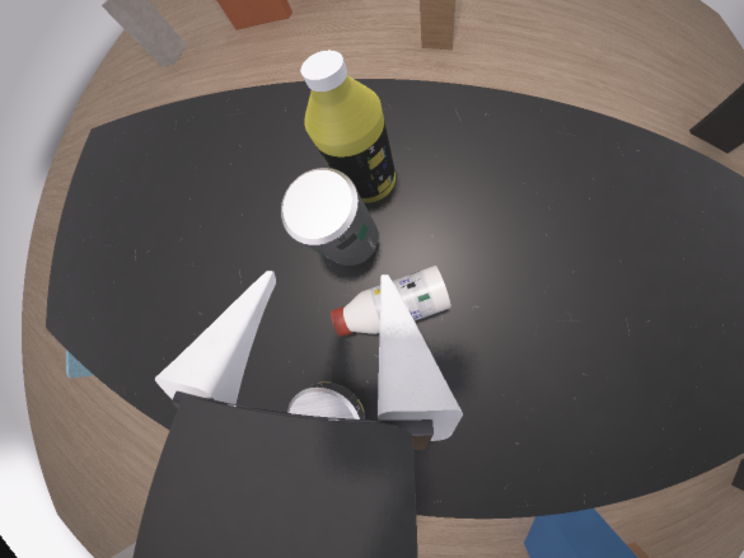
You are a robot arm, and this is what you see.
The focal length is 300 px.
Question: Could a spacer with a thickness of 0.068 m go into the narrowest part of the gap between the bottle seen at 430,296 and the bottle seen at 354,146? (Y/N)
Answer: Y.

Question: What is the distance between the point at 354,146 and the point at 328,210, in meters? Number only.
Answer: 0.056

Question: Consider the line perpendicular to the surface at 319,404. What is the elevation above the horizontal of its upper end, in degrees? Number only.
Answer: 90

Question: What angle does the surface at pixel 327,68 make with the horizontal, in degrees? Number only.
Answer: 1

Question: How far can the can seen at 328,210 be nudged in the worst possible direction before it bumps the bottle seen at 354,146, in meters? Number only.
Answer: 0.013

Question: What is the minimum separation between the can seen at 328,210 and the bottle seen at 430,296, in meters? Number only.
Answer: 0.033

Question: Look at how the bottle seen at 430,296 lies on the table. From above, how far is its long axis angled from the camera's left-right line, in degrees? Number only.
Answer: 19

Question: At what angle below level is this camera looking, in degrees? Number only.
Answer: 79

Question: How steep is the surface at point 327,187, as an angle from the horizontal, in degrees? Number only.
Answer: 0

